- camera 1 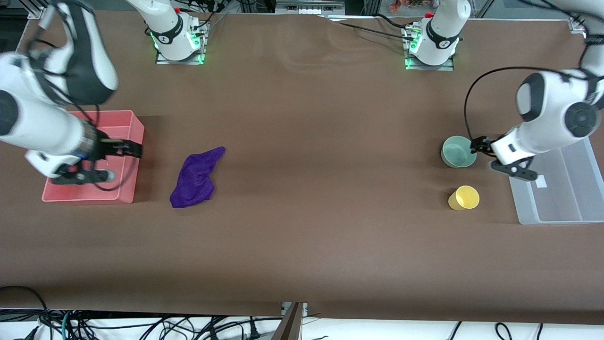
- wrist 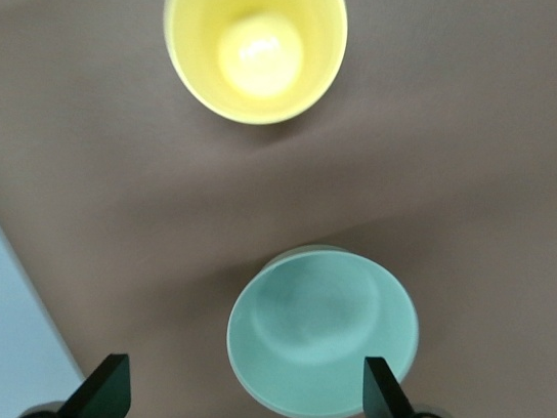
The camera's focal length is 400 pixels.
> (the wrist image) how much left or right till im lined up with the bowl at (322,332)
Right: 4.7 centimetres
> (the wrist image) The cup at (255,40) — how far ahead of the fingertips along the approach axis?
9.0 centimetres
